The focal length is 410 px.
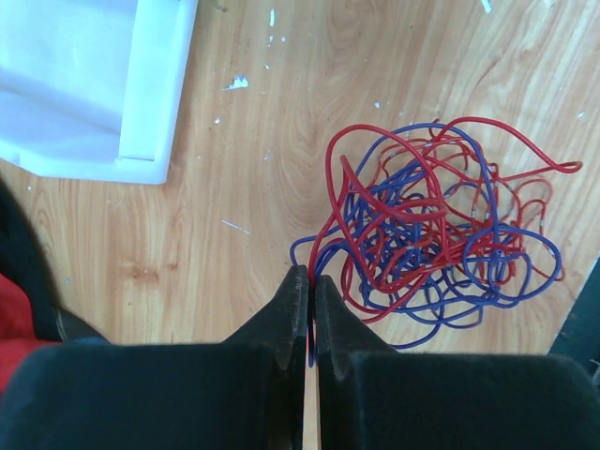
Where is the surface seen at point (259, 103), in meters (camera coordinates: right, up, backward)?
(-0.025, 0.074, -0.250)

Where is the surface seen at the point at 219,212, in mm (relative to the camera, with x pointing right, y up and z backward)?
(-55, 9, -282)

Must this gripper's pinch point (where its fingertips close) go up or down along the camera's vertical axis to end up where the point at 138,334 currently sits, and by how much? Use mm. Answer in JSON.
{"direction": "down", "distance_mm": 71}

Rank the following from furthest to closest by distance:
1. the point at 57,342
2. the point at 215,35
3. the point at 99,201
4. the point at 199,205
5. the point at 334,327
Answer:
the point at 57,342
the point at 99,201
the point at 199,205
the point at 215,35
the point at 334,327

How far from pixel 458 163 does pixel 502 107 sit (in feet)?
0.12

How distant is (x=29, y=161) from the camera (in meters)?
0.22

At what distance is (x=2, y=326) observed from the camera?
34.9 centimetres

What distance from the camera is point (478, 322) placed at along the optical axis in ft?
0.80

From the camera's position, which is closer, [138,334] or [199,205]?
[199,205]

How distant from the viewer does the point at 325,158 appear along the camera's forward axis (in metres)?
0.25

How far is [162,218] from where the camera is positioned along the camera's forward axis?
0.30 meters

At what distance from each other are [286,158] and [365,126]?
0.05 meters

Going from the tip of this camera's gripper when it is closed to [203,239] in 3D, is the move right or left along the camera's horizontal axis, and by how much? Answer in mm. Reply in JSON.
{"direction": "left", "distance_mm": 73}

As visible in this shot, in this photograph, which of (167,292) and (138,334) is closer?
(167,292)

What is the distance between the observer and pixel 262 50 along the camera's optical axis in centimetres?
24.0

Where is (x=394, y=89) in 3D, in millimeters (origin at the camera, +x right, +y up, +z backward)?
(52, 75, -223)

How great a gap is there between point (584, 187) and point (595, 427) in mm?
219

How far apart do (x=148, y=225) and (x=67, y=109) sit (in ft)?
0.33

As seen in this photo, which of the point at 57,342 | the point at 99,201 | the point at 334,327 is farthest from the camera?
the point at 57,342

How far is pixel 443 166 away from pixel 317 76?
0.291 feet

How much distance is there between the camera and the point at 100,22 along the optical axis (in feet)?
0.88

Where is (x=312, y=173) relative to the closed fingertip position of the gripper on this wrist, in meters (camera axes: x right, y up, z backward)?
(0.003, 0.052, -0.103)

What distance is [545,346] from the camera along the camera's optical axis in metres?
0.23

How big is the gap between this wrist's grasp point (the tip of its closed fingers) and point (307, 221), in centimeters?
11.5

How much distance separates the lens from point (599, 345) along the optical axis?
0.23 m

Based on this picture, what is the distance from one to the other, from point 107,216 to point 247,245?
11.9 cm
